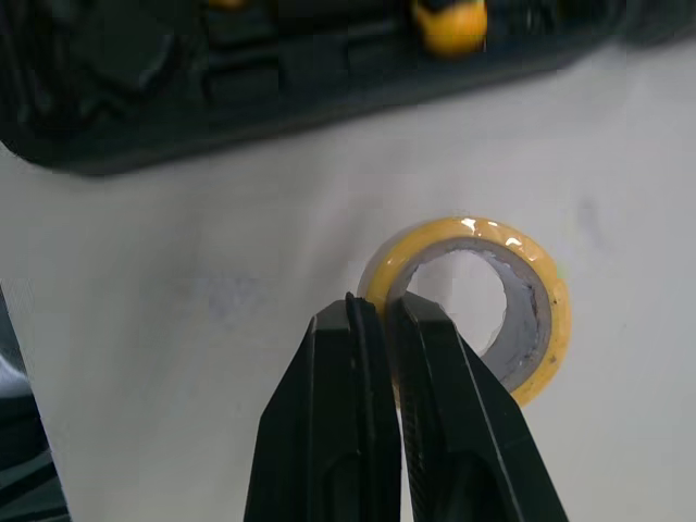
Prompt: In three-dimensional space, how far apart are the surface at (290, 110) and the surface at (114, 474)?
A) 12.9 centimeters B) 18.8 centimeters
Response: A

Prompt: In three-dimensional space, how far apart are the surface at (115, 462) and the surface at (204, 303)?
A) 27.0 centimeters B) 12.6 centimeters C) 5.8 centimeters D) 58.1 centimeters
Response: C

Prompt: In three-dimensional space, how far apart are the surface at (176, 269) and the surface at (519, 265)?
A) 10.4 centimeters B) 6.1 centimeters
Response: A

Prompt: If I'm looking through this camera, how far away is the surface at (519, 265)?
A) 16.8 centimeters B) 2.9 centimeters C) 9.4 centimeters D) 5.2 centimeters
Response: C

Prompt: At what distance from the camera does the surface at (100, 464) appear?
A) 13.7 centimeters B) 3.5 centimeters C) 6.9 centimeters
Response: A

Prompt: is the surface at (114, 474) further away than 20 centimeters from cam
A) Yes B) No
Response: B

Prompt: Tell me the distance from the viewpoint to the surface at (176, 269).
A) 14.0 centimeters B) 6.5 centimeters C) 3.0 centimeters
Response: A

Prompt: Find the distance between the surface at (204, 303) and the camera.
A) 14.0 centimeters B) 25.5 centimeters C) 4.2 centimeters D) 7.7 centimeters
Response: A

